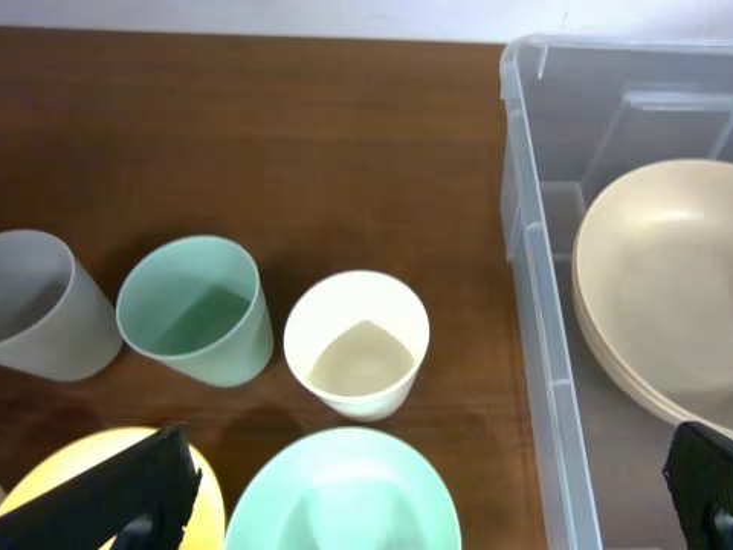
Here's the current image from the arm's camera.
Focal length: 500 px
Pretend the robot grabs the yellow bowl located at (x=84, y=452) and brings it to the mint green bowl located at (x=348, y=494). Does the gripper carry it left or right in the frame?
right

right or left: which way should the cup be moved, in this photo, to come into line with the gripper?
right

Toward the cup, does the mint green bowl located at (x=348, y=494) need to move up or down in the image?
up

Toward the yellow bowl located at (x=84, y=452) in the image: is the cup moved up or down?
down

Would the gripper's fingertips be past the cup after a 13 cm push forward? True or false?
false

